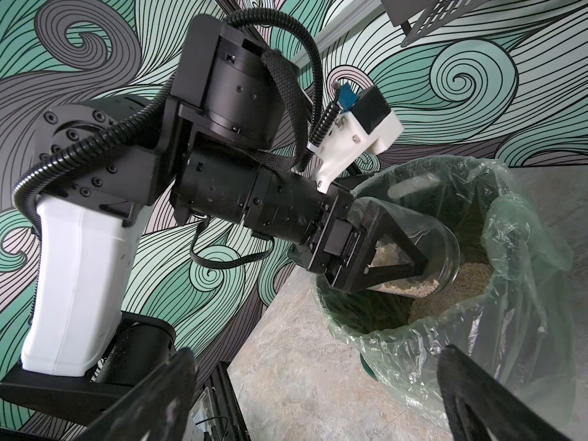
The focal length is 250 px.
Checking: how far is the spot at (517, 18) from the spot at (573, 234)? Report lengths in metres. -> 0.300 m
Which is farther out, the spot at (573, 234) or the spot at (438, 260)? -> the spot at (573, 234)
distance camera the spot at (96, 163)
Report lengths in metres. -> 0.165 m
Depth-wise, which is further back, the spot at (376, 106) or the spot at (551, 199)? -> the spot at (551, 199)
